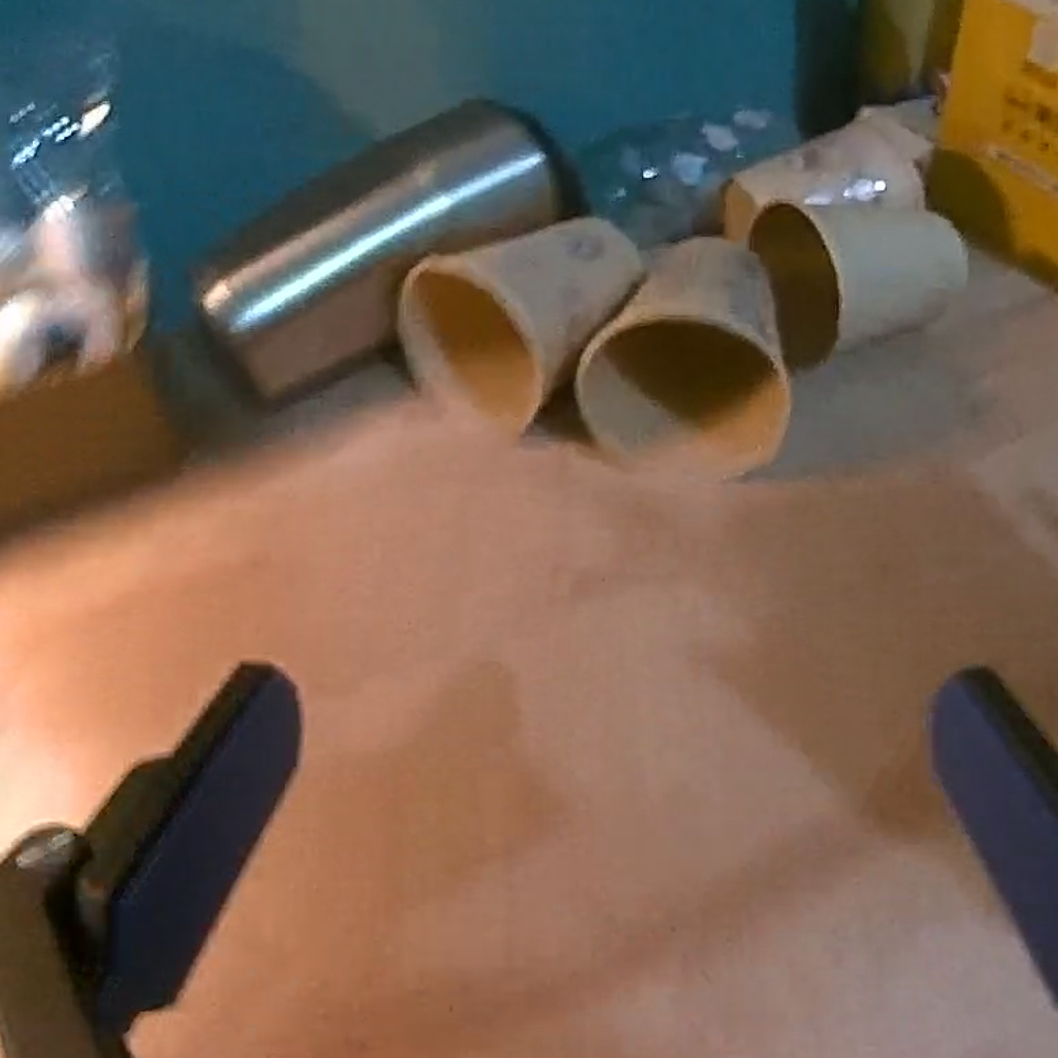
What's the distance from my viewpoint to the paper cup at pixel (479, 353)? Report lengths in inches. It's roughly 13.1 in from the lens.
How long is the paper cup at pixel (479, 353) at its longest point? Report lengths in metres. I'd say 0.088 m.
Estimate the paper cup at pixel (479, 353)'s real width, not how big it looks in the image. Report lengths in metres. 0.059 m wide.
